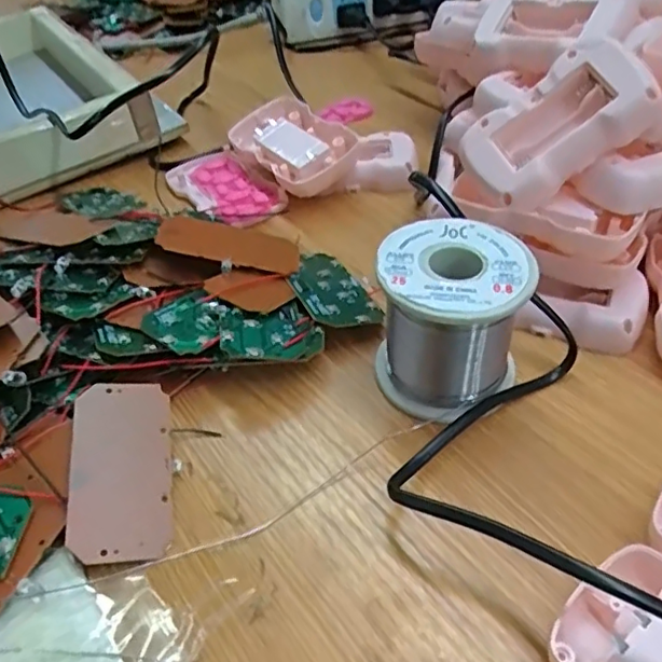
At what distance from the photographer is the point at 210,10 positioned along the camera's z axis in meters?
0.65

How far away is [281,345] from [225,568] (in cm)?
9.8

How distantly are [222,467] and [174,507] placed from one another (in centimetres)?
2.6

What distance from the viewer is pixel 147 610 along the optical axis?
22.0cm

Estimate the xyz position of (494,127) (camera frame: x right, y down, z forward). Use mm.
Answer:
(79, -98, 307)

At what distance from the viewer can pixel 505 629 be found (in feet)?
0.69

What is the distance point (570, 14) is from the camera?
359 mm

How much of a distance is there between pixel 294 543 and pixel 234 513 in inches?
1.07

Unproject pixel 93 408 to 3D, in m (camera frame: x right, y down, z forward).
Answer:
(-0.099, 0.032, 0.264)

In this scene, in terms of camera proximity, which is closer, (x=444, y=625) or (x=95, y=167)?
(x=444, y=625)

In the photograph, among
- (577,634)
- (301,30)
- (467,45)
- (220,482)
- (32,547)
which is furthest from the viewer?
(301,30)

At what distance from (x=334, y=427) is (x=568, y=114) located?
0.18 meters

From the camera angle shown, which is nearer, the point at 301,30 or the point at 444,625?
the point at 444,625

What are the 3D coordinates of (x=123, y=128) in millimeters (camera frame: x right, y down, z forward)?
(-141, -138, 432)

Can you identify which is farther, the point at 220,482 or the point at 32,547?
the point at 220,482

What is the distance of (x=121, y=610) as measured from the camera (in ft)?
0.72

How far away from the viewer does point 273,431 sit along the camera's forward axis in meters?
0.28

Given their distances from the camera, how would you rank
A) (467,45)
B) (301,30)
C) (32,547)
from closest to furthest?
(32,547), (467,45), (301,30)

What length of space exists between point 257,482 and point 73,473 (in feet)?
0.23

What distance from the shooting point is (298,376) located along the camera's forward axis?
303 mm

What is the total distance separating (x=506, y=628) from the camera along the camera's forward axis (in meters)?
0.21

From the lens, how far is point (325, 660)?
0.676ft

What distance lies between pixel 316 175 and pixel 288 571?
9.42 inches
